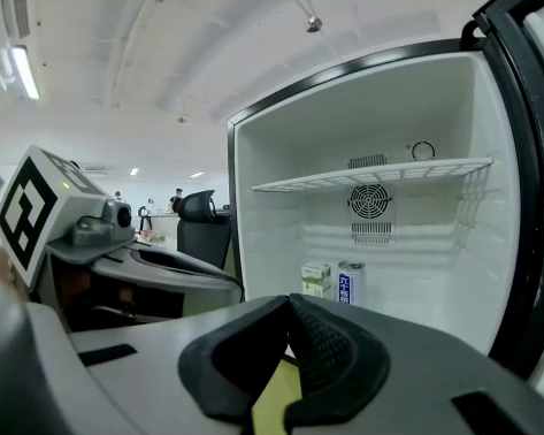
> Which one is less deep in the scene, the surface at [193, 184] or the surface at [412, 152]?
The nearer one is the surface at [412, 152].
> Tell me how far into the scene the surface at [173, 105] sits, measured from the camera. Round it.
285 cm, roughly.
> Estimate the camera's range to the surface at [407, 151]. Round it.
Roughly 28 cm.
